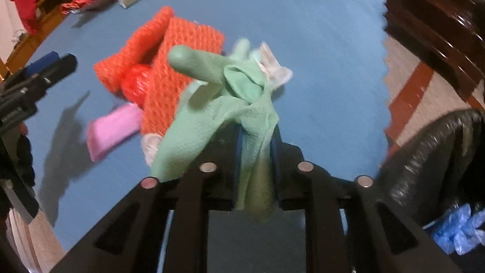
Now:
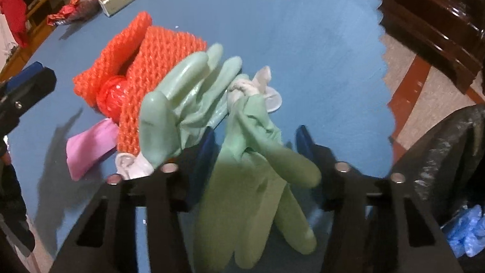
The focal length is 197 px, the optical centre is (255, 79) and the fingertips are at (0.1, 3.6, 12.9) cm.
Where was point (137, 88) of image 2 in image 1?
[162, 76]
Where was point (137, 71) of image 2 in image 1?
[161, 60]
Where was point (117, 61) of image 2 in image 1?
[141, 51]
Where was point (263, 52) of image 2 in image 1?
[277, 48]
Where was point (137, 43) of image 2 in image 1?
[160, 34]
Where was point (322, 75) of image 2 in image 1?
[329, 73]
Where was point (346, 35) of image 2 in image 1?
[352, 38]
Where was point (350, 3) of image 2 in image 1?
[359, 9]
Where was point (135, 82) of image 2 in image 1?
[160, 70]
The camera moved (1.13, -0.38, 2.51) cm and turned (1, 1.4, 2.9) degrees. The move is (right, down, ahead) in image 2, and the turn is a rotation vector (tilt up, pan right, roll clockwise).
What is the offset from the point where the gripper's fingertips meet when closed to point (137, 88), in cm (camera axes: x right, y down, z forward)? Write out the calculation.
Same point in image 1: (162, 76)
Lens distortion: too large to triangulate
Depth ≈ 15.0 cm
Right of the camera ≈ -10.4 cm
Down from the camera ≈ 0.8 cm
Offset = (right, down, depth) − fingertips = (-10.4, 0.8, 15.0) − (0.1, 3.6, 12.9) = (-10.5, -2.8, 2.1) cm
Between the fingers? no
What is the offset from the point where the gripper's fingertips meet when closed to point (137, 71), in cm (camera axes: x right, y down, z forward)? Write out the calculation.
Same point in image 1: (161, 60)
Lens distortion: too large to triangulate
Depth ≈ 15.5 cm
Right of the camera ≈ -10.7 cm
Down from the camera ≈ -0.7 cm
Offset = (right, down, depth) − fingertips = (-10.7, -0.7, 15.5) − (0.1, 3.6, 12.9) = (-10.8, -4.3, 2.6) cm
Between the fingers? no
